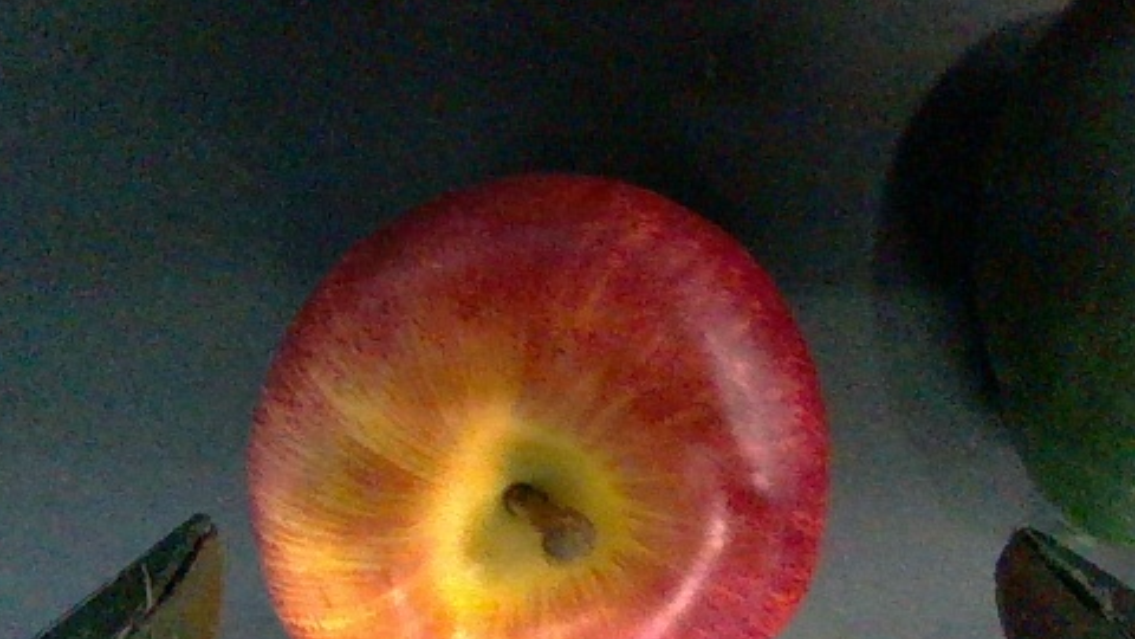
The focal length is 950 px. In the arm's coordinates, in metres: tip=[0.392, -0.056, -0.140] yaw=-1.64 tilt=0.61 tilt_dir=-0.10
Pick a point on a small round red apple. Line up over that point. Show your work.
Small round red apple: pixel (537, 467)
Spot straight below the gripper: (600, 548)
Gap right in the image ≈ -0.008 m
Gap up in the image ≈ 0.008 m
Image right, in the arm's axes = (cos(yaw), sin(yaw)) = (cos(-1.64), sin(-1.64)) = (-0.069, -0.998)
Image up, in the arm's axes = (-sin(yaw), cos(yaw)) = (0.998, -0.069)
Move = gap right · image right + gap up · image up = -0.008 · (-0.069, -0.998) + 0.008 · (0.998, -0.069) = (0.009, 0.007) m
New position = tip + move = (0.392, -0.056) + (0.009, 0.007) = (0.401, -0.049) m
Length of the move = √(0.009² + 0.007²) = 0.011 m
Lined up to begin with (within 0.02 m)? 0.011 < 0.02, so yes
